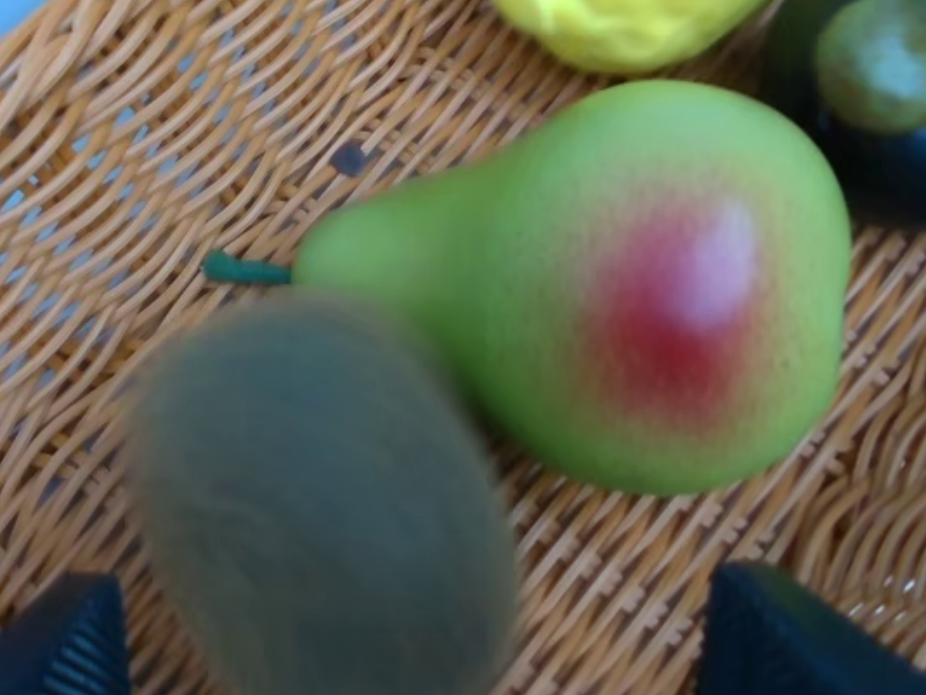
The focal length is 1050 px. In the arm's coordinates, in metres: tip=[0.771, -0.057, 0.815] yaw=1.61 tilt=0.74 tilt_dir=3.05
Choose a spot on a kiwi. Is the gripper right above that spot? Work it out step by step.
Kiwi: at (323, 539)
Where the gripper would land: (378, 624)
Error right in the picture: about -0.009 m
Error up in the picture: about 0.012 m
Picture right, in the arm's axes = (cos(yaw), sin(yaw)) = (cos(1.61), sin(1.61)) = (-0.039, 0.999)
Picture up, in the arm's axes = (-sin(yaw), cos(yaw)) = (-0.999, -0.039)
Move = error right * picture right + error up * picture up = -0.009 * (-0.039, 0.999) + 0.012 * (-0.999, -0.039) = (-0.012, -0.009) m
New position = tip + move = (0.771, -0.057) + (-0.012, -0.009) = (0.759, -0.066) m
Length of the move = sqrt((-0.012)^2 + (-0.009)^2) = 0.015 m
Lined up (within 0.02 m)? 0.015 < 0.02, so yes
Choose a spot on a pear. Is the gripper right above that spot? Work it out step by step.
Pear: at (635, 288)
Where the gripper would land: (378, 624)
Error right in the picture: about 0.038 m
Error up in the picture: about 0.049 m
Picture right, in the arm's axes = (cos(yaw), sin(yaw)) = (cos(1.61), sin(1.61)) = (-0.039, 0.999)
Picture up, in the arm's axes = (-sin(yaw), cos(yaw)) = (-0.999, -0.039)
Move = error right * picture right + error up * picture up = 0.038 * (-0.039, 0.999) + 0.049 * (-0.999, -0.039) = (-0.050, 0.036) m
New position = tip + move = (0.771, -0.057) + (-0.050, 0.036) = (0.721, -0.021) m
Length of the move = sqrt((-0.050)^2 + 0.036^2) = 0.062 m
Lined up (within 0.02 m)? 0.062 >= 0.02, so no
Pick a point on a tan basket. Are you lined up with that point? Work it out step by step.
Tan basket: at (28, 271)
Where the gripper would land: (378, 624)
Error right in the picture: about -0.061 m
Error up in the picture: about 0.066 m
Picture right, in the arm's axes = (cos(yaw), sin(yaw)) = (cos(1.61), sin(1.61)) = (-0.039, 0.999)
Picture up, in the arm's axes = (-sin(yaw), cos(yaw)) = (-0.999, -0.039)
Move = error right * picture right + error up * picture up = -0.061 * (-0.039, 0.999) + 0.066 * (-0.999, -0.039) = (-0.064, -0.064) m
New position = tip + move = (0.771, -0.057) + (-0.064, -0.064) = (0.707, -0.121) m
Length of the move = sqrt((-0.064)^2 + (-0.064)^2) = 0.091 m
Lined up (within 0.02 m)? 0.091 >= 0.02, so no
